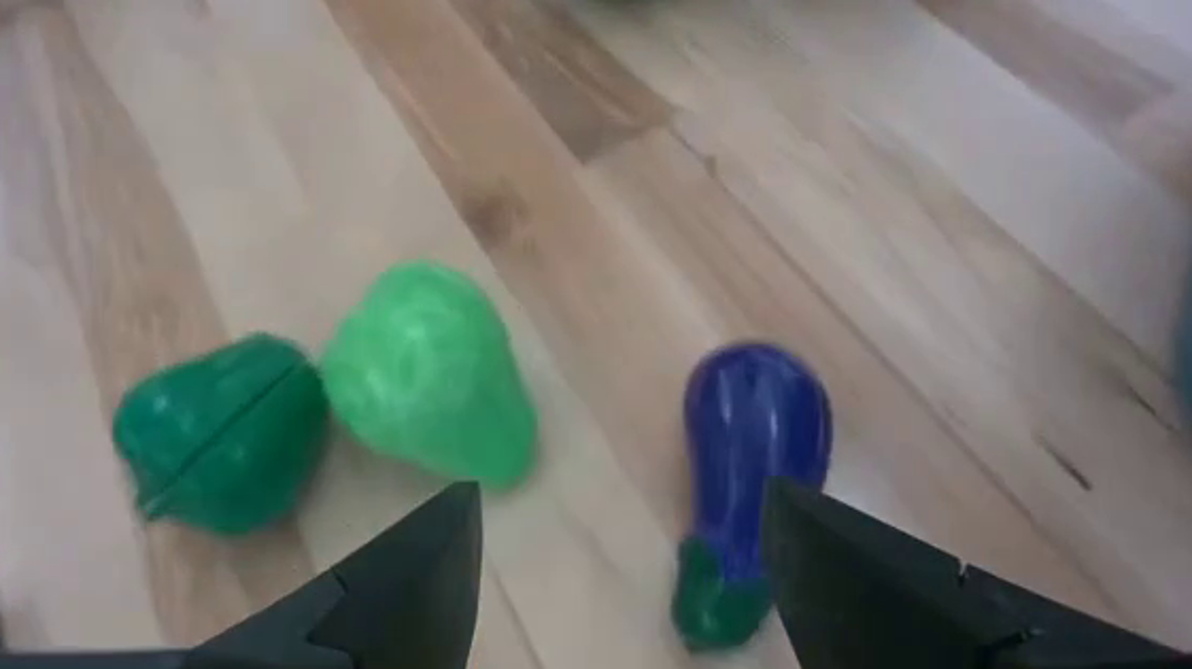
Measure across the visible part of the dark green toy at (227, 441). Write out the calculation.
Real size ≈ 4.7 cm
Opposite edges: (196, 358), (260, 527)
Size in the image = √((260 - 196)² + (527 - 358)²) = 181 px
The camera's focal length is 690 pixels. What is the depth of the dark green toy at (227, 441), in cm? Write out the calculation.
Depth = focal length · real size / size in the image = 690 · 4.7 / 181 = 17.9 cm
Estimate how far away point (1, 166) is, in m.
0.285
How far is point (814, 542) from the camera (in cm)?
8.6
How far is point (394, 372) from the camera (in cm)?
16.3
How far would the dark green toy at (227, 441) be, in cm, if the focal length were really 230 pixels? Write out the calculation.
Depth = focal length · real size / size in the image = 230 · 4.7 / 181 = 6.0 cm
